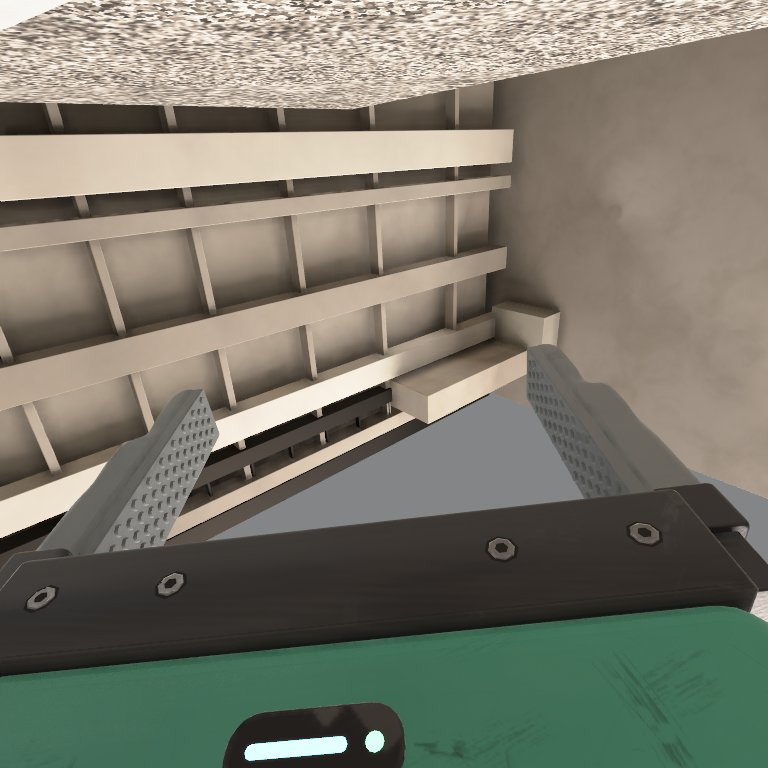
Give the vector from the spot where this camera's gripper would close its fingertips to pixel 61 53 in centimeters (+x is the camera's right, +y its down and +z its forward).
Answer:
(-25.9, -27.4, 22.0)

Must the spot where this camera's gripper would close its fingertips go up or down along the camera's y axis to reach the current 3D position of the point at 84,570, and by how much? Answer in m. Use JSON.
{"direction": "down", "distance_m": 0.028}

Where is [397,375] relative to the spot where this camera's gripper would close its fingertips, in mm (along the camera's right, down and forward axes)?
(51, -31, 1390)

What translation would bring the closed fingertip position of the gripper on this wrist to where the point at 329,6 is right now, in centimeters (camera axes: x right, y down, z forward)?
(-3.0, -25.3, 14.6)

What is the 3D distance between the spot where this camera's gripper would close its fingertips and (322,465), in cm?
134.4

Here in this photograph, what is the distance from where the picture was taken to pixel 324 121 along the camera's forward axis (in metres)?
1.225

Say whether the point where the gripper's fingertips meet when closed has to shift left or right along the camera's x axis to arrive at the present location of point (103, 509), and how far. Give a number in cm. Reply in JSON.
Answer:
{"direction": "left", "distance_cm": 6.0}

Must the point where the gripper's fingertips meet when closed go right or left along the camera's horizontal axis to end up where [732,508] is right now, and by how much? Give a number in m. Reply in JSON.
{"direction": "right", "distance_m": 0.069}

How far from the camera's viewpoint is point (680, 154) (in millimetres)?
1276

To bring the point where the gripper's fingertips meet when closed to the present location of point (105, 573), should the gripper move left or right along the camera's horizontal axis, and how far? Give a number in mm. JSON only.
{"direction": "left", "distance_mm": 39}

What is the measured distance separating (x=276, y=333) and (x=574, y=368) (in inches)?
48.81

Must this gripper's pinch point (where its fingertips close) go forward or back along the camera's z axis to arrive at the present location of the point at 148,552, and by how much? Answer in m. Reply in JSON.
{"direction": "back", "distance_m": 0.086}

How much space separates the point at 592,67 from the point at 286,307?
1.140 meters

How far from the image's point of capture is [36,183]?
823 millimetres

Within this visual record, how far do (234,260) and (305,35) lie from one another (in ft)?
2.836

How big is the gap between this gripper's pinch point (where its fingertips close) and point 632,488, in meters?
0.092

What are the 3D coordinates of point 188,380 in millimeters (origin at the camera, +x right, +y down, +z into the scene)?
(-498, -9, 1196)

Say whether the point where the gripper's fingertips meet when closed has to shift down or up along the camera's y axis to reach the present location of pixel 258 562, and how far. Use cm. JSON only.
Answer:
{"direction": "down", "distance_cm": 2.5}

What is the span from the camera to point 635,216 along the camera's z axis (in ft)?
4.628

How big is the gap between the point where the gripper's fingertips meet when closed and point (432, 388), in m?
1.328
